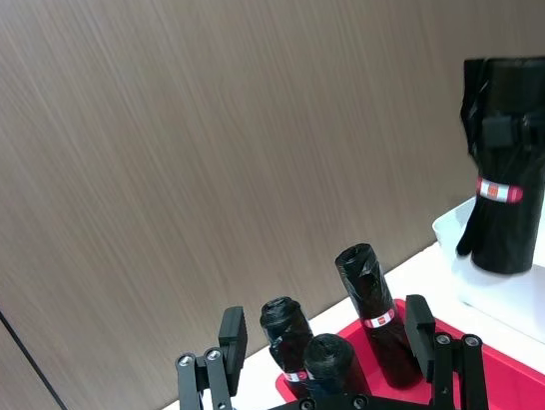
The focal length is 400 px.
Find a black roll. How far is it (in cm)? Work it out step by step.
Location: (332, 365)
Endpoints: (309, 373), (357, 361)
Apparent size = sqrt((357 - 309)^2 + (373 - 361)^2) = 49 px
True size ≈ 3.7 cm
Distance = focal length * true size / apparent size = 400 * 3.7 / 49 = 30.2 cm
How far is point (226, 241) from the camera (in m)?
0.540
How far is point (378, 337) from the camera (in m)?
0.413
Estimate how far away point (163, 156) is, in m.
0.493
